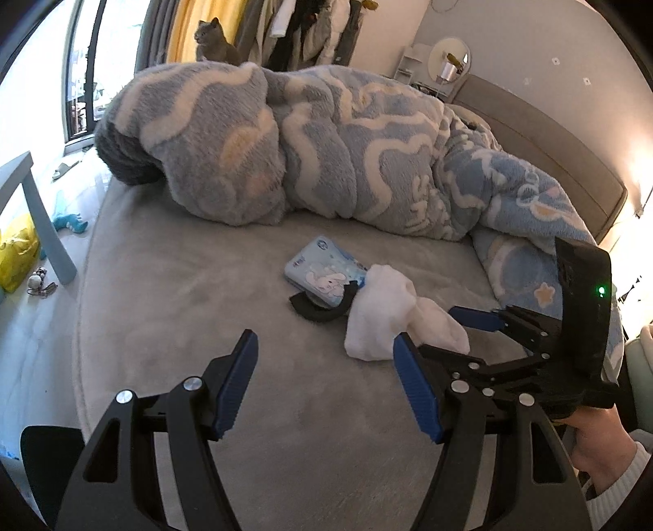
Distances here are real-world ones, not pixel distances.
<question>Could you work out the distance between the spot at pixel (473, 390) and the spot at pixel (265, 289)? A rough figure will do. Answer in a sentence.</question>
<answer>Taking depth into account, the spot at pixel (473, 390) and the spot at pixel (265, 289) are 6 in apart.</answer>
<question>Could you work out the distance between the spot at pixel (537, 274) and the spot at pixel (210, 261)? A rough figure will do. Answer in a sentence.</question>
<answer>Taking depth into account, the spot at pixel (537, 274) and the spot at pixel (210, 261) are 15 in apart.</answer>
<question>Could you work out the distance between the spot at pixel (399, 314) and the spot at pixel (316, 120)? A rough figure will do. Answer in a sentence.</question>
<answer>Taking depth into account, the spot at pixel (399, 314) and the spot at pixel (316, 120) are 8 in apart.</answer>
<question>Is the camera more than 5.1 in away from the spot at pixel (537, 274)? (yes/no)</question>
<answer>yes</answer>
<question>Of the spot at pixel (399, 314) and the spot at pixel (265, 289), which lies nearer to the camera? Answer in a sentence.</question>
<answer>Comparing the spot at pixel (399, 314) and the spot at pixel (265, 289), the smaller distance from the camera belongs to the spot at pixel (399, 314).</answer>
